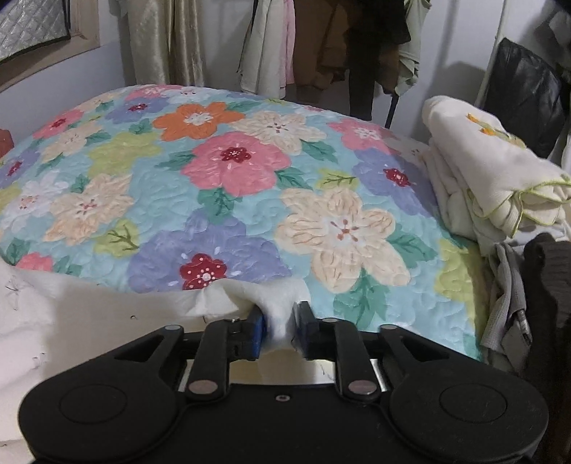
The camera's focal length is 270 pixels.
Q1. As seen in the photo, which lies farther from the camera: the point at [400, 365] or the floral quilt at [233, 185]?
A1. floral quilt at [233, 185]

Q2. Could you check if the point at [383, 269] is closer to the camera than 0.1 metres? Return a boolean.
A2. False

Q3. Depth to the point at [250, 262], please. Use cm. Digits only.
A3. 25.2

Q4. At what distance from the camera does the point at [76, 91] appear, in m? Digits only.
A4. 0.780

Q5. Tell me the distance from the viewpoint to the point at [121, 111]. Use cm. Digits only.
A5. 51.9

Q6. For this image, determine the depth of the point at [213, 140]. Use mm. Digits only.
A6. 429

